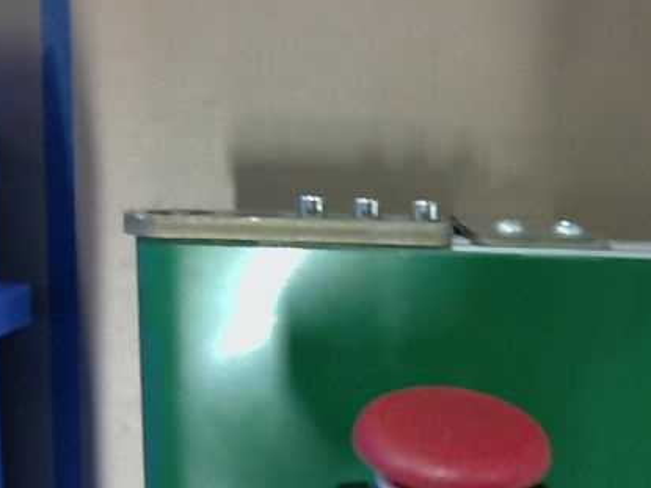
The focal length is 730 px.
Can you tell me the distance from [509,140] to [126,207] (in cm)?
13.5

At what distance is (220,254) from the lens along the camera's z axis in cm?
20.1

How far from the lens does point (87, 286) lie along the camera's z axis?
0.893ft

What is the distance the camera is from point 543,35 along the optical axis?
0.788 feet

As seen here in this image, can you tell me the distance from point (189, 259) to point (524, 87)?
12.5cm

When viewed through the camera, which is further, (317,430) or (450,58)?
(450,58)

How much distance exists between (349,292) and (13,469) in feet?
0.550

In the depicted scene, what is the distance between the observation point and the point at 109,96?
260 millimetres

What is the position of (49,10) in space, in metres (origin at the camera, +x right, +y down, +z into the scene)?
(-0.091, -0.078, 0.257)

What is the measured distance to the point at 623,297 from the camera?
195 mm

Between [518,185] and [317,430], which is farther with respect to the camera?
[518,185]

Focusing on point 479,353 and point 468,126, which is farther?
point 468,126

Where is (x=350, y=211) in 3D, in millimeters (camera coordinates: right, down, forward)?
(9, -11, 256)

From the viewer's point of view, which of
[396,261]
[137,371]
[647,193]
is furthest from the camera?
[137,371]

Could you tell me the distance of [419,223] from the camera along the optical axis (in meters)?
0.201

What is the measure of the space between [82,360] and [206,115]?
10.1cm

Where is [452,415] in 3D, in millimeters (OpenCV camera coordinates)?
(26, 35, 148)

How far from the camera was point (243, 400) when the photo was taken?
206mm

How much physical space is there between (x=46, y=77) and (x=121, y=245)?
2.43 inches

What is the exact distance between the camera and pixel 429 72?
24.6cm

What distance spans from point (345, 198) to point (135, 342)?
0.308 feet

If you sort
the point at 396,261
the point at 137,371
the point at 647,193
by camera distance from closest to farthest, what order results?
1. the point at 396,261
2. the point at 647,193
3. the point at 137,371

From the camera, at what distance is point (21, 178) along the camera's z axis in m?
0.268
